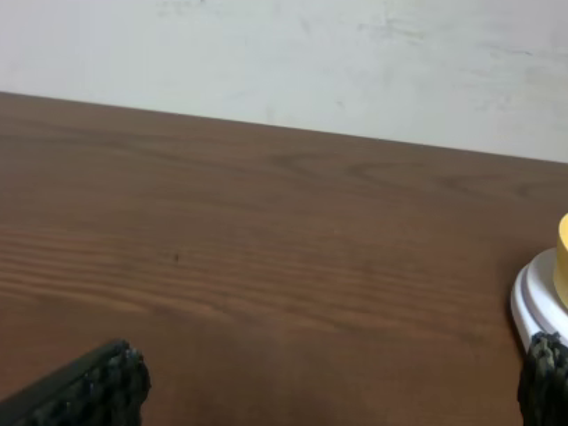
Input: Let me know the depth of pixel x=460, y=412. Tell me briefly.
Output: 26.6 cm or so.
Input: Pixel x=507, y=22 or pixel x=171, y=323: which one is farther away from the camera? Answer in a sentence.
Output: Pixel x=507, y=22 is the more distant one.
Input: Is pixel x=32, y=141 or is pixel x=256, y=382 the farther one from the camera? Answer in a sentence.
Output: Pixel x=32, y=141 is farther.
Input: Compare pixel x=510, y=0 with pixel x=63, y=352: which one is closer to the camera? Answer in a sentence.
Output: I'd say pixel x=63, y=352.
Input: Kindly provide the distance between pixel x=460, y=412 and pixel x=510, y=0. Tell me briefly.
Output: Best guess: 46.6 cm.
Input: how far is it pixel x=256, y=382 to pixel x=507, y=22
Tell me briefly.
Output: Around 49.4 cm.
